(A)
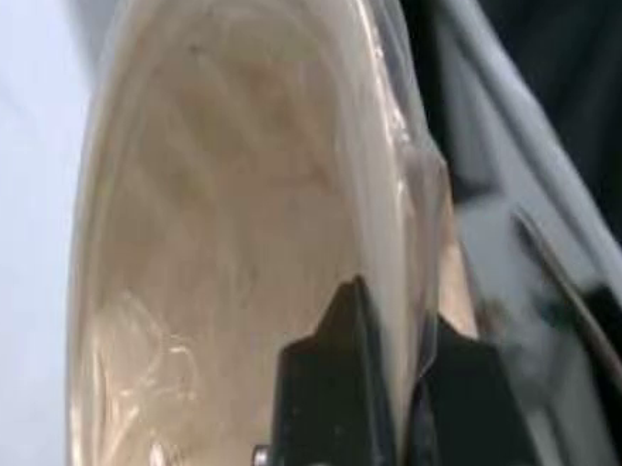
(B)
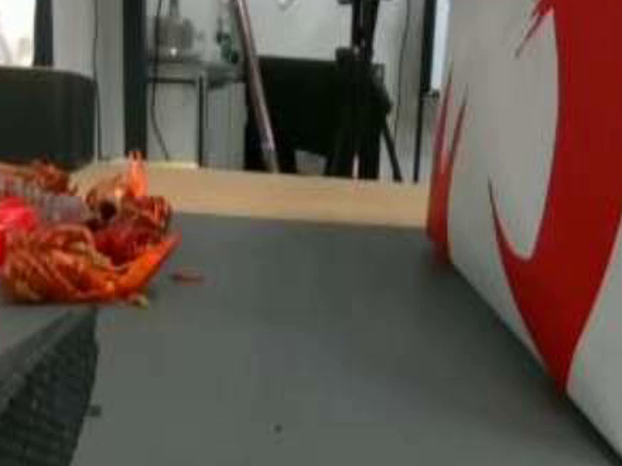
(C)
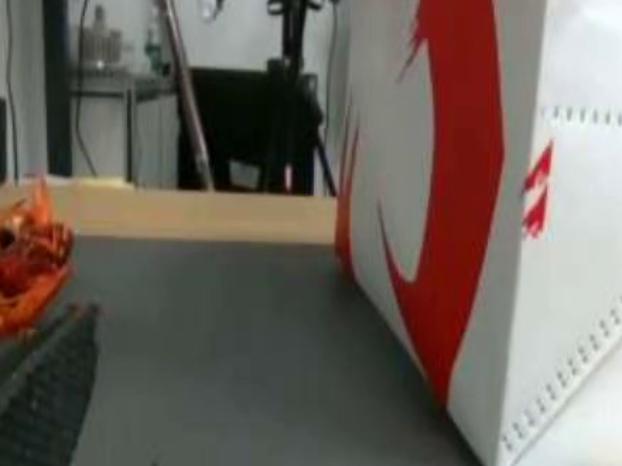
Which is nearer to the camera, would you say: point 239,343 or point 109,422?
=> point 109,422
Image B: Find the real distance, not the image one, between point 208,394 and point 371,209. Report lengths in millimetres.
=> 371mm
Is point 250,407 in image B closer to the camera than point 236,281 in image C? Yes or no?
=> yes
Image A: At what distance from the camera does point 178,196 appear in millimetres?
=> 196mm
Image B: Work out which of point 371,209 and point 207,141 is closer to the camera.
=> point 371,209
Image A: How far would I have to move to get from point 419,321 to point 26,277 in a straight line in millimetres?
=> 661mm
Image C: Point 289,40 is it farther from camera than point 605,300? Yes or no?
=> yes
